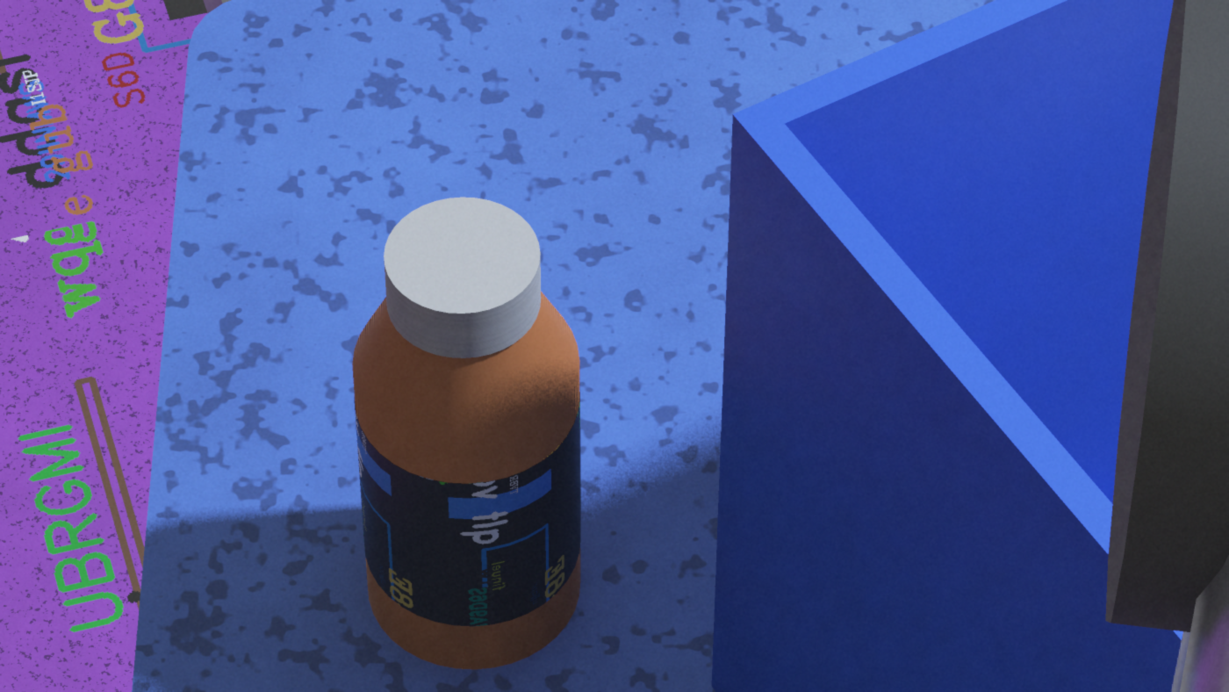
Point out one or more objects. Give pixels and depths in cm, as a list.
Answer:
- bottle (469, 441): 79.0 cm

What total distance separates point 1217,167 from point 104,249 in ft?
5.51

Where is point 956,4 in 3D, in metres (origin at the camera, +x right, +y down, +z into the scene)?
(0.082, -0.081, 0.973)

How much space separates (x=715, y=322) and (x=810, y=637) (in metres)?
0.14

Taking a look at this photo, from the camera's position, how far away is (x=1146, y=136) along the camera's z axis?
0.78 meters

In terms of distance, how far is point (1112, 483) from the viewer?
2.824 ft

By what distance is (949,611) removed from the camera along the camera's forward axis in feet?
2.35

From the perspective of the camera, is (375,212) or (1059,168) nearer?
(1059,168)

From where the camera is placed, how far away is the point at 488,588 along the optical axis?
2.705 ft

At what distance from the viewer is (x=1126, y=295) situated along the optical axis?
812 mm

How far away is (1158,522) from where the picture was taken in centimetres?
35.0

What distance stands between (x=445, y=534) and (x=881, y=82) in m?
0.15

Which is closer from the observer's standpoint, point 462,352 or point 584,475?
point 462,352

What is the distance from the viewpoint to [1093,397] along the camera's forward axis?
83.2 centimetres

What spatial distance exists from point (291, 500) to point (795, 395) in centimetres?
17.1

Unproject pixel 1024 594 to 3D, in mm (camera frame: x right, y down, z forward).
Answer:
(69, 42, 685)

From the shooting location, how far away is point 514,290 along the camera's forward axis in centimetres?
77.5

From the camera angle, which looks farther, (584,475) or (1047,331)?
(584,475)
